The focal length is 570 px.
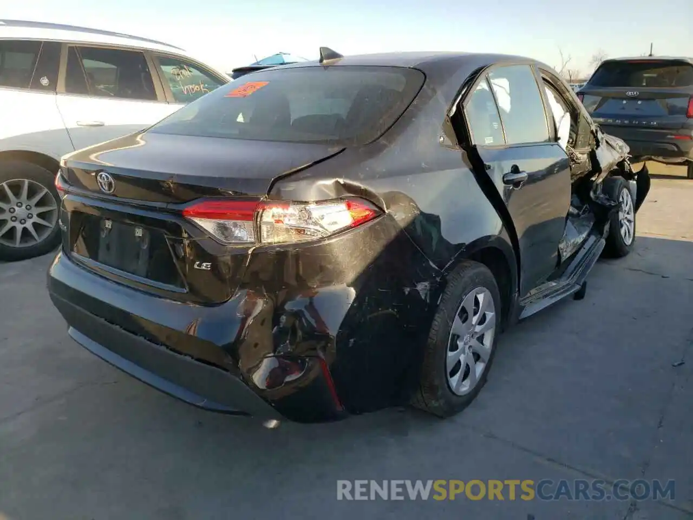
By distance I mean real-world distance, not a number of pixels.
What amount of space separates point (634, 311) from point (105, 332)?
3.35 metres

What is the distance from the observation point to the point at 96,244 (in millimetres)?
2414

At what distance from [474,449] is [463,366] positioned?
0.38 metres

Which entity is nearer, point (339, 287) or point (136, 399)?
point (339, 287)

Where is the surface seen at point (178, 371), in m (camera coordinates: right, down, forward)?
(-0.62, 0.41, 2.10)

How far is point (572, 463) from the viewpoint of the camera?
93.9 inches

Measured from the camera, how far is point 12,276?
445cm

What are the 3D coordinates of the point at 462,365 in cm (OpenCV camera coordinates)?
(54, 49, 268)

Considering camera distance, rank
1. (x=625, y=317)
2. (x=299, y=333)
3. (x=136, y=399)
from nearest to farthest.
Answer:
(x=299, y=333) → (x=136, y=399) → (x=625, y=317)

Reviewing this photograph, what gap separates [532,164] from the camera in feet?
9.96

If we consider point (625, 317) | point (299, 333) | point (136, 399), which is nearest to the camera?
point (299, 333)

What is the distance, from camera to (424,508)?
2172mm

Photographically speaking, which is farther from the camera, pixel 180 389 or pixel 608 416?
pixel 608 416

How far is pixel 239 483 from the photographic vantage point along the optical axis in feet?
7.49

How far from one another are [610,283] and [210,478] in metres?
3.43

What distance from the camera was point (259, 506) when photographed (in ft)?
7.12

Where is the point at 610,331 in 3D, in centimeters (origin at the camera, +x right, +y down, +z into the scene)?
(167, 45, 360)

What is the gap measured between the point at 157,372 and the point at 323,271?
80 centimetres

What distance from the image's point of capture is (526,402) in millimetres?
2834

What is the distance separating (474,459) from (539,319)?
64.9 inches

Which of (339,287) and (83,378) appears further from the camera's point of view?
(83,378)

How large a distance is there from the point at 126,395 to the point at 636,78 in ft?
26.2

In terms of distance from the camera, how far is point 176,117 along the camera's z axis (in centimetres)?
301
